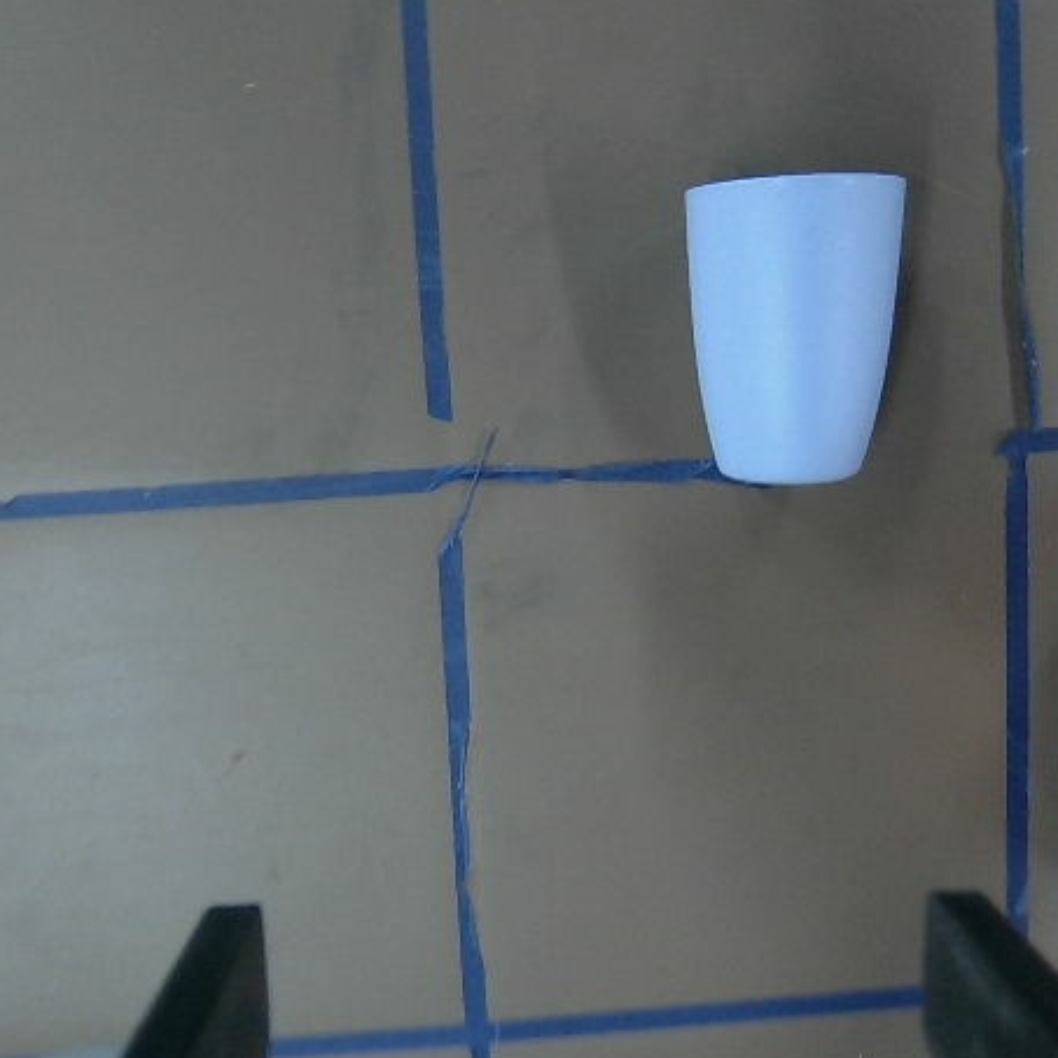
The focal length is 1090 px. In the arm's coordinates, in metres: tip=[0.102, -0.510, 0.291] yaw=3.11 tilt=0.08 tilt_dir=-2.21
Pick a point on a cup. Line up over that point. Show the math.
Cup: at (795, 255)
Where the gripper would land: (511, 644)
Error right in the image ≈ 0.098 m
Error up in the image ≈ 0.143 m
Image right, in the arm's axes = (cos(yaw), sin(yaw)) = (cos(3.11), sin(3.11)) = (-1.000, 0.032)
Image up, in the arm's axes = (-sin(yaw), cos(yaw)) = (-0.032, -1.000)
Move = error right · image right + error up · image up = 0.098 · (-1.000, 0.032) + 0.143 · (-0.032, -1.000) = (-0.103, -0.140) m
Goal = tip + move = (0.102, -0.510) + (-0.103, -0.140) = (-0.001, -0.650) m
Length of the move = √((-0.103)² + (-0.140)²) = 0.174 m
Already lined up (within 0.02 m)? 0.174 ≥ 0.02, so no
